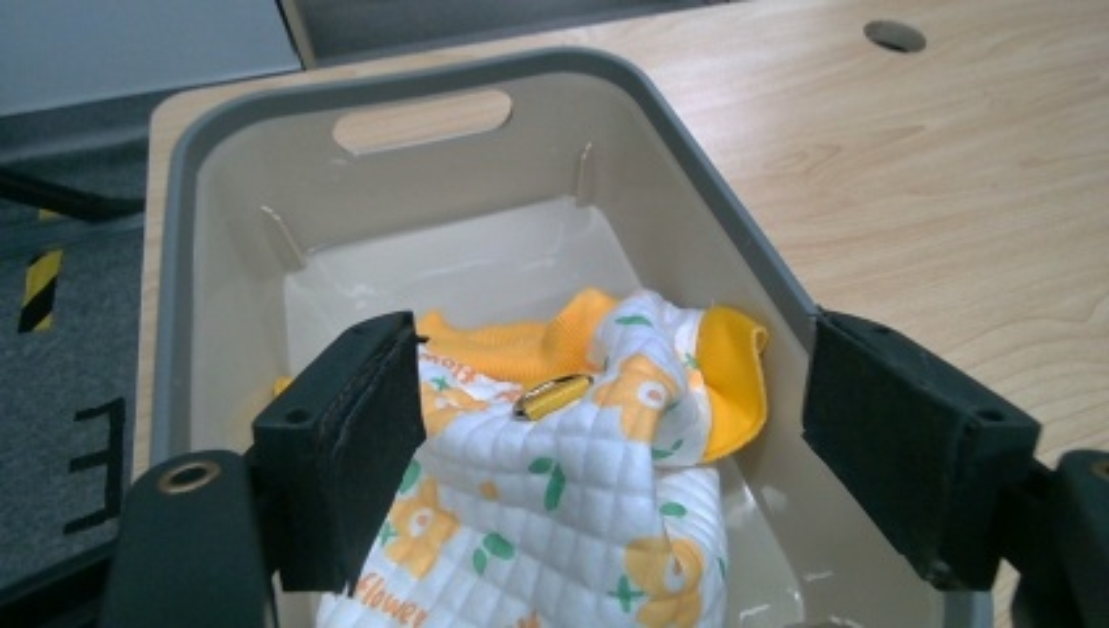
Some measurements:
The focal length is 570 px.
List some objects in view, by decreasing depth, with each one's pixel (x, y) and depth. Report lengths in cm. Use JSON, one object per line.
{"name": "gray plastic bin", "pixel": [500, 189], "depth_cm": 30.7}
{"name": "small gold object", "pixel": [545, 399], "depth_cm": 16.3}
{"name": "white floral quilted cloth", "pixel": [597, 511], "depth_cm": 13.7}

